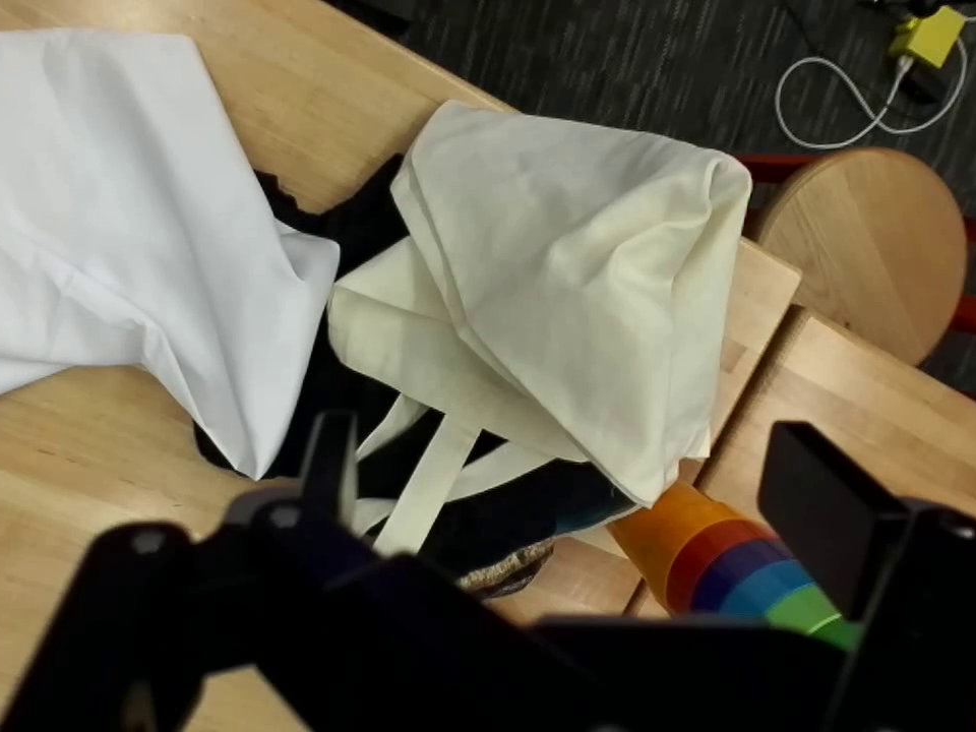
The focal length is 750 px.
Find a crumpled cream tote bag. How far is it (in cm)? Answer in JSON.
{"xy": [568, 253], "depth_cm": 36.9}
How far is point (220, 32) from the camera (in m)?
0.500
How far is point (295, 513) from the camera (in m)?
0.113
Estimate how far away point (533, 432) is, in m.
0.418
